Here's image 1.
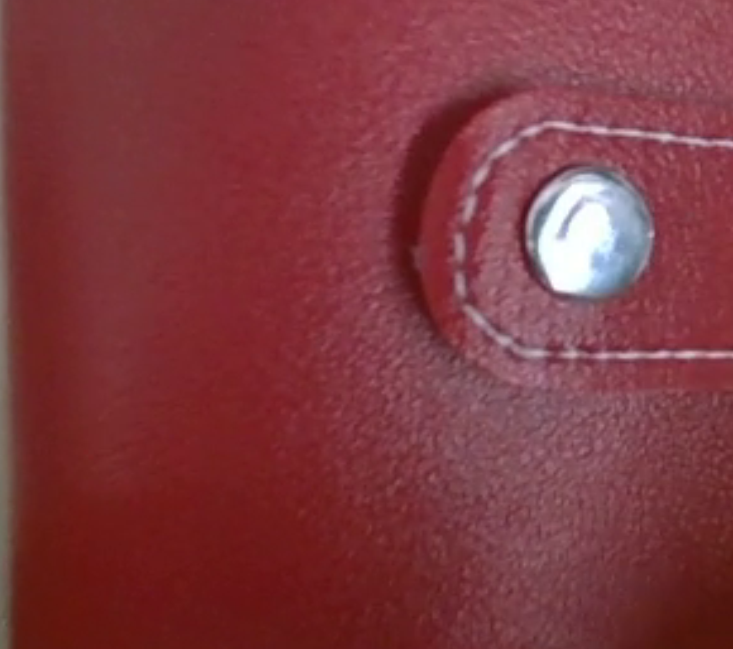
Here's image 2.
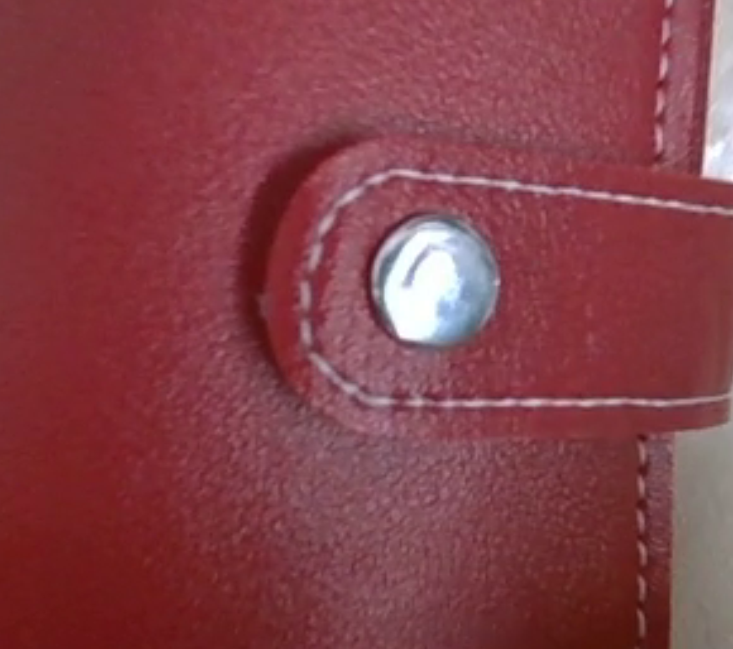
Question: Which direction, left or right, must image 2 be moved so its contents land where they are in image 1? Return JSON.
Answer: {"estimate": "right"}

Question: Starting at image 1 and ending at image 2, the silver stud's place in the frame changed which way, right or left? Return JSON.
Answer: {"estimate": "left"}

